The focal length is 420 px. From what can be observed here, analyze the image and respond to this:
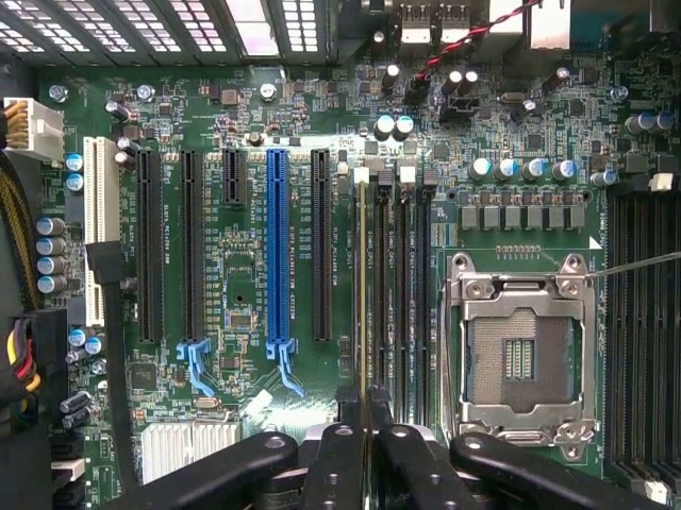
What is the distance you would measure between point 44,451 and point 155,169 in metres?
0.133

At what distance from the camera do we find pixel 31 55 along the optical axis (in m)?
0.190

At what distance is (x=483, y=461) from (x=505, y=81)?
18.1 centimetres

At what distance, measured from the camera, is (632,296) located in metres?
0.205

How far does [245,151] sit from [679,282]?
0.220m

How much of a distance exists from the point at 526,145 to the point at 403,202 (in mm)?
68

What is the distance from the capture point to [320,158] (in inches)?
7.68

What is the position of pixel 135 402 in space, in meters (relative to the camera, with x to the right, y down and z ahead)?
(-0.100, 0.070, 0.204)

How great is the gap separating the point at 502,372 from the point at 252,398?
0.123 metres

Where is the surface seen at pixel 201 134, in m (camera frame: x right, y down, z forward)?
(-0.067, -0.061, 0.202)

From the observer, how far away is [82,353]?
195mm

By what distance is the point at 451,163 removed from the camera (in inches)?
8.01

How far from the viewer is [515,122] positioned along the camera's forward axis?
20.4 centimetres

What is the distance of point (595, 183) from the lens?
8.00 inches

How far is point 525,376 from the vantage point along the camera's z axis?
0.669 ft

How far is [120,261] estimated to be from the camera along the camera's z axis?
0.613ft

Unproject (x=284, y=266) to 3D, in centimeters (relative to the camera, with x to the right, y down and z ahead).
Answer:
(-2.6, 0.3, 19.8)

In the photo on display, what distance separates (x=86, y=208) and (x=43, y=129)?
0.126 ft
